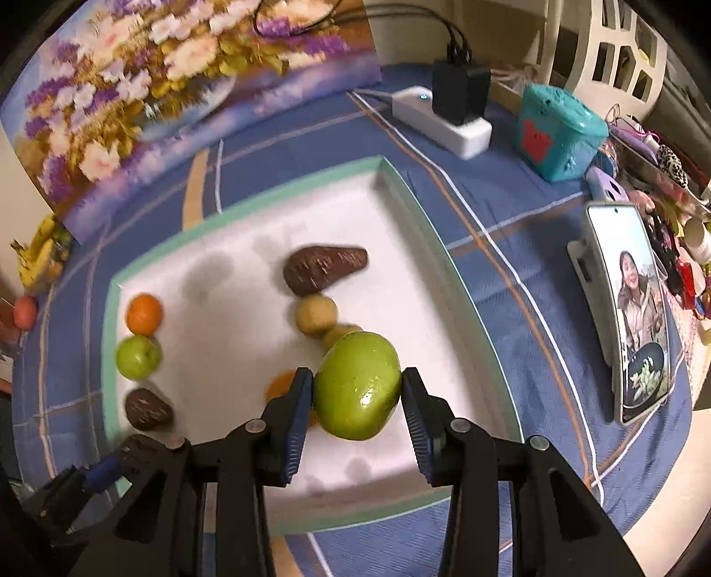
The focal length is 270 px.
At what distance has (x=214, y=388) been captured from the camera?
0.170m

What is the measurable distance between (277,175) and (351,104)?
160 millimetres

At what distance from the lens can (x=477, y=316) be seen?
0.136 metres

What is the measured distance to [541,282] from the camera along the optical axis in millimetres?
166

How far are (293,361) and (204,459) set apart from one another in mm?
108

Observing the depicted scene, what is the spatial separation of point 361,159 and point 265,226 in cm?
11.1

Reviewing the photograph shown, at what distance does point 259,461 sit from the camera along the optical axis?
0.208 ft

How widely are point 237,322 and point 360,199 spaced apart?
0.450 ft

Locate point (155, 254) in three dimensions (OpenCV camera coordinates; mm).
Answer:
(-182, -46, 199)

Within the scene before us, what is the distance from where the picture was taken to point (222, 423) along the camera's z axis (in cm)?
16.0

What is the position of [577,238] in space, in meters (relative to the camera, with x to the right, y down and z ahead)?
(0.196, -0.058, 0.174)

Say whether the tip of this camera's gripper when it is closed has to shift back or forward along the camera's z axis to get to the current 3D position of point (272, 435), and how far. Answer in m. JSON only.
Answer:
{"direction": "back", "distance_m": 0.057}

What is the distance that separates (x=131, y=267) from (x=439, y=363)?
0.278 metres

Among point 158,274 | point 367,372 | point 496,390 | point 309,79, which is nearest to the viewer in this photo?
point 367,372

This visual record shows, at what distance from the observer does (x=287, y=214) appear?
0.703 feet

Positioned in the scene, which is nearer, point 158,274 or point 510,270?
point 510,270

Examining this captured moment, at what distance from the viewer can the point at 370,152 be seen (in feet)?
0.778

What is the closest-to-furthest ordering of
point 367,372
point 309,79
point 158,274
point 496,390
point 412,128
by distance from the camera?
point 367,372
point 496,390
point 158,274
point 412,128
point 309,79

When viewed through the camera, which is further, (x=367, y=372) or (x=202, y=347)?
(x=202, y=347)

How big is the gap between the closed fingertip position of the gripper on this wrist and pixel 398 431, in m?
0.048

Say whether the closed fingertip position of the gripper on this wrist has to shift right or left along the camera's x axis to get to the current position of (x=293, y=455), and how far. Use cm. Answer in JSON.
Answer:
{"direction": "left", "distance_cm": 1.9}

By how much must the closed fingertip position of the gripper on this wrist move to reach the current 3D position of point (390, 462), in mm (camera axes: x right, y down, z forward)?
(20, 56, 10)

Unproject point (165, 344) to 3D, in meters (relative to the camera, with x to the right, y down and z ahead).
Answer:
(-0.160, 0.034, 0.189)

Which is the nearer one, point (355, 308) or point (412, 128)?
point (355, 308)

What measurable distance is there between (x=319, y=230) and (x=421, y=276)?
0.283ft

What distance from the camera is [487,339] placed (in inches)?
5.15

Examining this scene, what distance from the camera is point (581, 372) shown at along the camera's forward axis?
13.7 cm
